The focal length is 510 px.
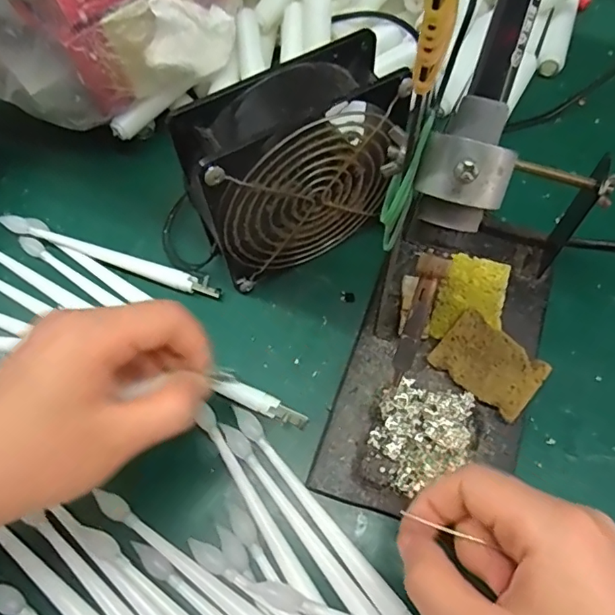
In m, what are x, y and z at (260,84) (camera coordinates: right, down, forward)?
(-0.022, -0.107, 0.246)

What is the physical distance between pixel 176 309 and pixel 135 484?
0.523 feet

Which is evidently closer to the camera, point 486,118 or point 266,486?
point 486,118

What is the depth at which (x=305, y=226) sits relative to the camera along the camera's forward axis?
301mm

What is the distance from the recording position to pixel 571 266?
0.326m

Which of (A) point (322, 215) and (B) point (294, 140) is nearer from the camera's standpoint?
(B) point (294, 140)

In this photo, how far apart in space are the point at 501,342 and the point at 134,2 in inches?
11.21

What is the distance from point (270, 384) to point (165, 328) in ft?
0.331

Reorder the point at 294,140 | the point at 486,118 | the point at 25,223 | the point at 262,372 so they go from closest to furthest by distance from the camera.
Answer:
the point at 486,118 → the point at 294,140 → the point at 262,372 → the point at 25,223

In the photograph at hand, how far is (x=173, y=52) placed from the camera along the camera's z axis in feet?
1.061

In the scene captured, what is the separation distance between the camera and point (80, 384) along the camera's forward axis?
19.9 centimetres

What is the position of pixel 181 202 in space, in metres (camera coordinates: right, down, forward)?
(-0.086, -0.072, 0.352)

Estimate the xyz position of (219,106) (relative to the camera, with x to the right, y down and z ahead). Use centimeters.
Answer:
(-4.2, -9.7, 24.8)

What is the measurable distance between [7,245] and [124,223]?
81mm

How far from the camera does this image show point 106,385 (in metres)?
0.210

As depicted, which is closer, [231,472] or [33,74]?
[231,472]

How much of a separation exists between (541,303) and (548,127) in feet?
0.479

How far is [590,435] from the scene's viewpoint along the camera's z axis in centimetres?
28.6

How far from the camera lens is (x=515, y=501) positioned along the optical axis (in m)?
0.187

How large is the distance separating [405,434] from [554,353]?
0.108 metres

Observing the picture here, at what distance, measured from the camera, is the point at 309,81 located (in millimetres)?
245

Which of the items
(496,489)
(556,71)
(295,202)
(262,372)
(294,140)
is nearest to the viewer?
(496,489)

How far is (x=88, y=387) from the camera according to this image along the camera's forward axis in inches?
7.91
